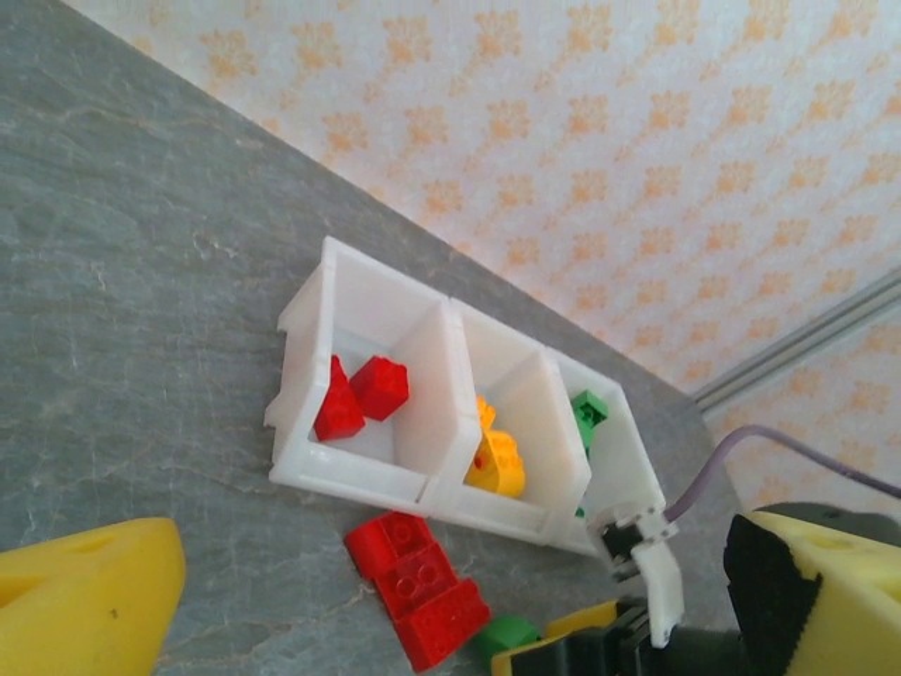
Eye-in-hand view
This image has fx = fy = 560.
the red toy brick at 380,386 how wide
1.8 in
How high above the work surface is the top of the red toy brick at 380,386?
1.6 in
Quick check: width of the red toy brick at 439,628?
1.4 in
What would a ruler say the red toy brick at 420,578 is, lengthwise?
2.0 in
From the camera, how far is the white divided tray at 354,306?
18.3 in
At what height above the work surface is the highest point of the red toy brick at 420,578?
1.1 in
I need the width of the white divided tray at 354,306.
10.0 in
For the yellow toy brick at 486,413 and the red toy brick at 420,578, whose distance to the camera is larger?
the yellow toy brick
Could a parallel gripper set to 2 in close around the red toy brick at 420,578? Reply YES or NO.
YES
